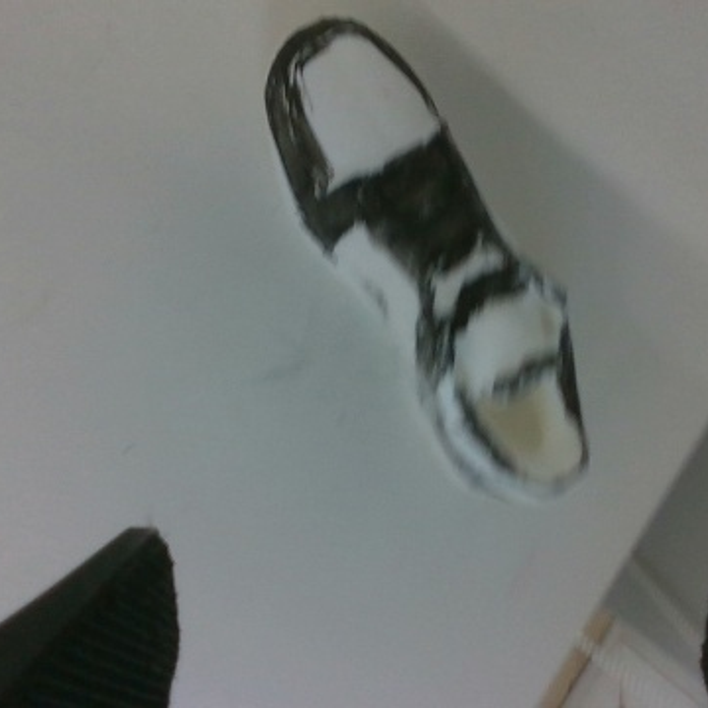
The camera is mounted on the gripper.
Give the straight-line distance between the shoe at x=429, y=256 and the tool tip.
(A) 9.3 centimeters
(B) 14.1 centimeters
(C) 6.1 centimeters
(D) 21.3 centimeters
(B)
